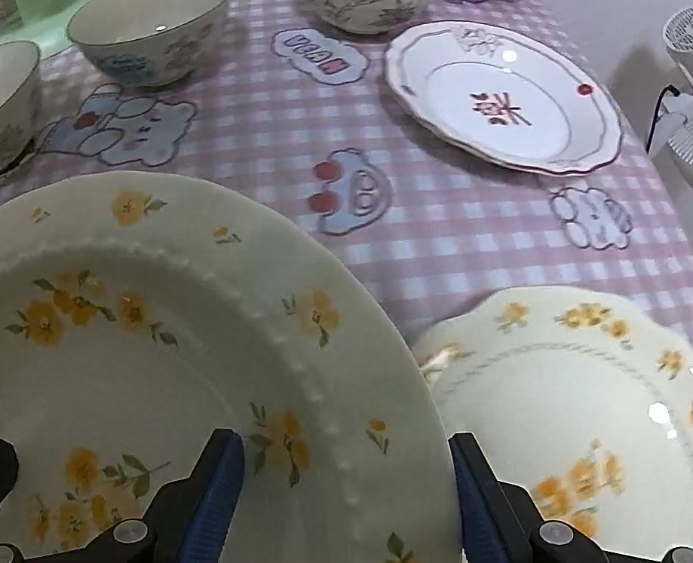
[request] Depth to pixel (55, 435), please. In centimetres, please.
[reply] 12 cm
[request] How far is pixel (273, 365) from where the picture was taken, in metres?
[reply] 0.11 m
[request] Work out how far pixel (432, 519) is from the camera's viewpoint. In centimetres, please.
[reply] 9 cm
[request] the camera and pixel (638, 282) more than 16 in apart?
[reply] no
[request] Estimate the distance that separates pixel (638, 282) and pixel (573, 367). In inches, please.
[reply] 4 in
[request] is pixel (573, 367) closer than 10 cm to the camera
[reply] no
